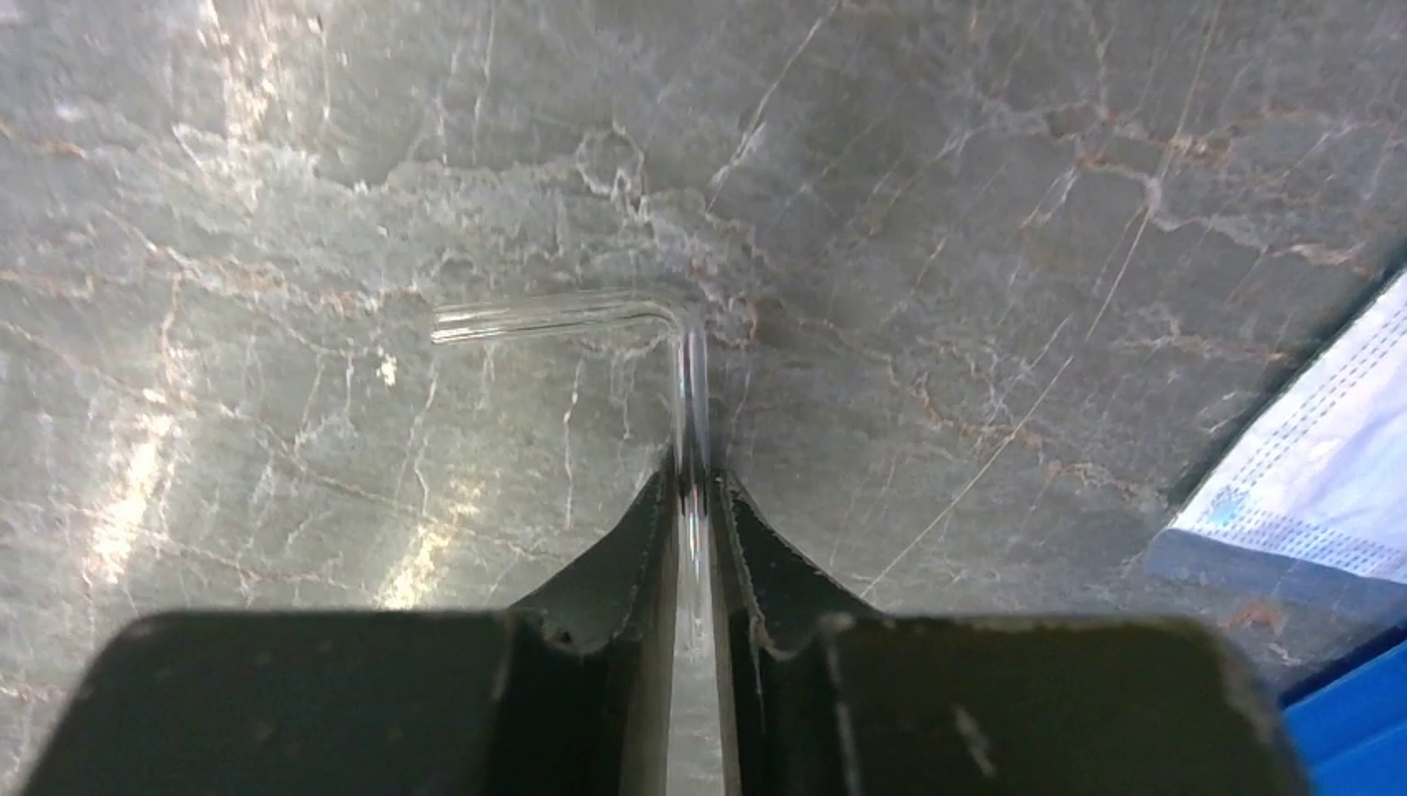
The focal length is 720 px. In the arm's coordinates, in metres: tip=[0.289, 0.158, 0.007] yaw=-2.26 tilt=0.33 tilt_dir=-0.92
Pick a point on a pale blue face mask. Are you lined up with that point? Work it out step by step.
Pale blue face mask: pixel (1329, 466)
Where the gripper would land: (691, 476)
Offset right in the image ≈ 0.142 m
Offset up in the image ≈ -0.005 m
Image right, in the arm's axes = (cos(yaw), sin(yaw)) = (cos(-2.26), sin(-2.26)) = (-0.636, -0.772)
Image up, in the arm's axes = (-sin(yaw), cos(yaw)) = (0.772, -0.636)
Move = offset right · image right + offset up · image up = 0.142 · (-0.636, -0.772) + (-0.005) · (0.772, -0.636) = (-0.094, -0.106) m
Goal = tip + move = (0.289, 0.158) + (-0.094, -0.106) = (0.195, 0.052) m
Length of the move = √((-0.094)² + (-0.106)²) = 0.142 m
Lined up (within 0.02 m)? 0.142 ≥ 0.02, so no
